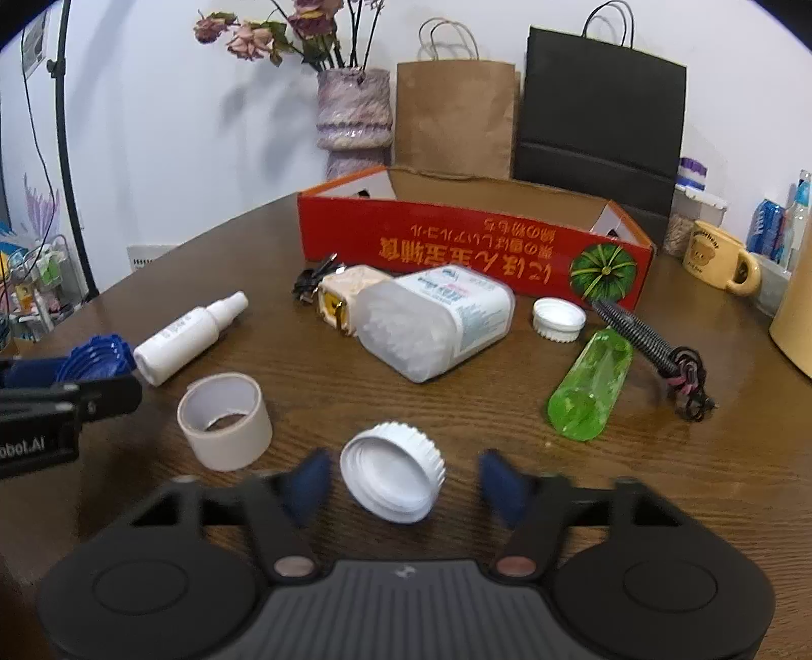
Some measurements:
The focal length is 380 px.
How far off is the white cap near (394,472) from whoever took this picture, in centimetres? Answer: 14.8 cm
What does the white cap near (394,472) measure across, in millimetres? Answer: 42 mm
